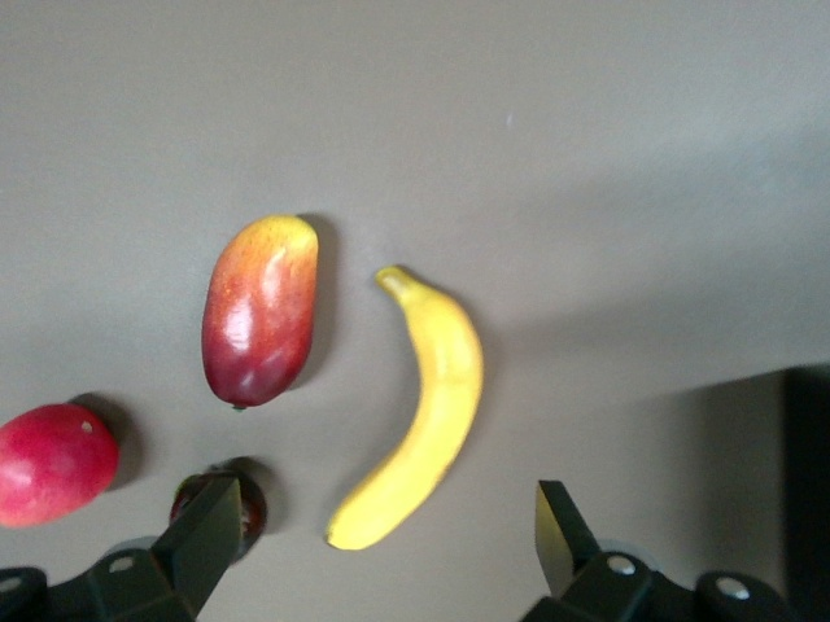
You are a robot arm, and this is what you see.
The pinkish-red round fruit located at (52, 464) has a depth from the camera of 12 inches.
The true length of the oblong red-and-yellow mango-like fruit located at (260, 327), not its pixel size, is 5 inches.
